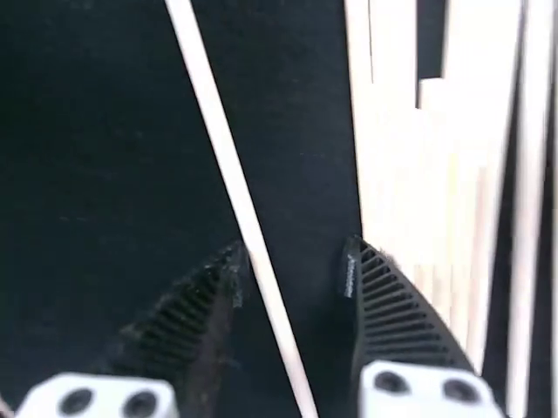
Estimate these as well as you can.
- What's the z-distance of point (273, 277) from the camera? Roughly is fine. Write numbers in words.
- Thirteen centimetres
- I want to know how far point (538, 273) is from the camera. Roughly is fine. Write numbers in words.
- Twelve centimetres
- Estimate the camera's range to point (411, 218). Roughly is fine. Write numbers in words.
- Twelve centimetres
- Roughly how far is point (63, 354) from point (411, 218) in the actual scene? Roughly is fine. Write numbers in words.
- Twelve centimetres
